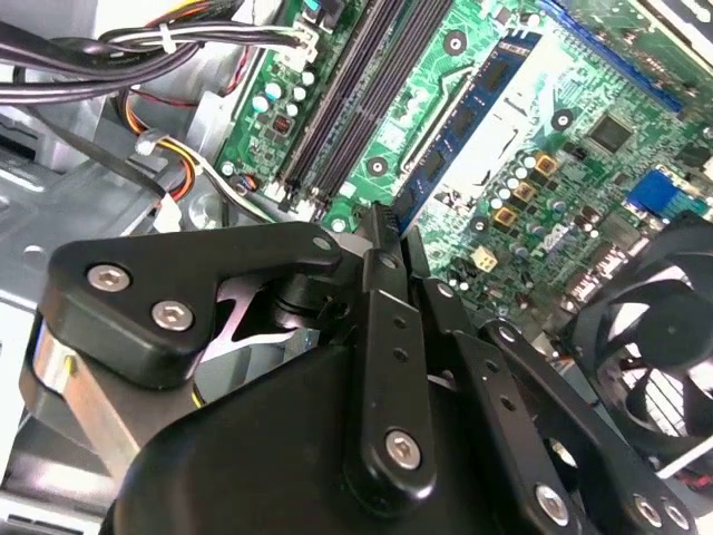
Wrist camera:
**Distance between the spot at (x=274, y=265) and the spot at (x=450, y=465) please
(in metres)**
About 0.055 metres

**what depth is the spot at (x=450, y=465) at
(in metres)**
About 0.076 metres

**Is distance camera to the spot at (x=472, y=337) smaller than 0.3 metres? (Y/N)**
Y

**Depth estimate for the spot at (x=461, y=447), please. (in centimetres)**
About 8.1 centimetres

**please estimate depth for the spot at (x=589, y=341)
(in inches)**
About 9.5 inches

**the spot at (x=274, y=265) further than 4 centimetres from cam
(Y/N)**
Y

